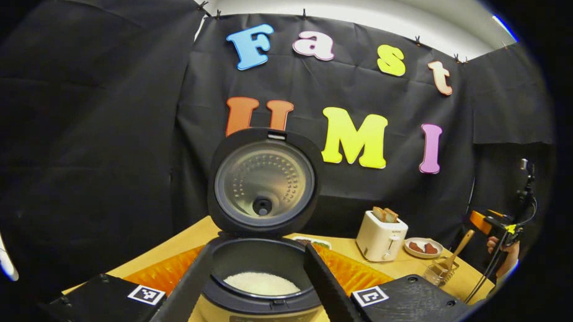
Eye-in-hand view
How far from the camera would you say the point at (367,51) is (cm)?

93.9cm

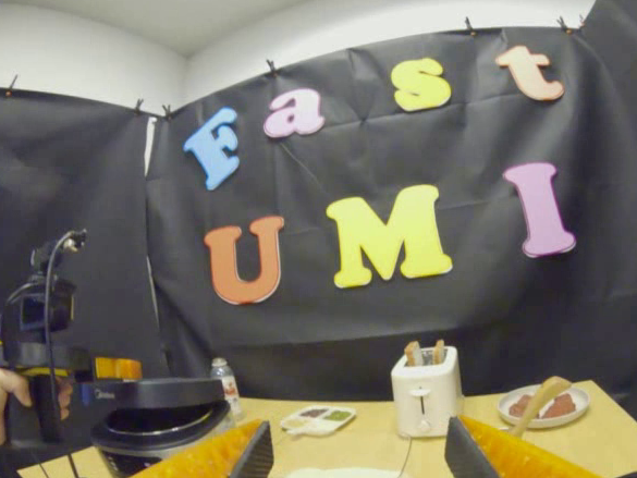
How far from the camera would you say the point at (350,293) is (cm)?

105.5cm

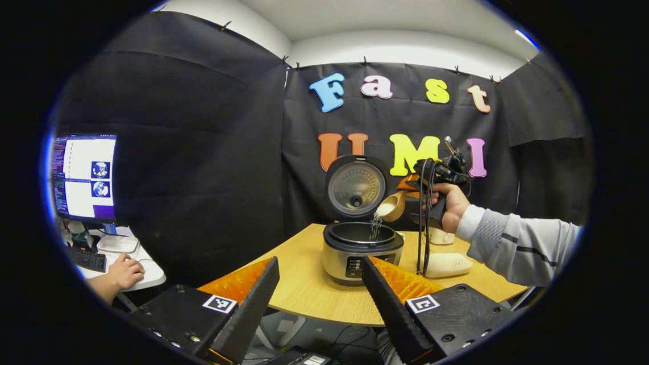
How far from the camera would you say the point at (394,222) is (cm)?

106.0cm

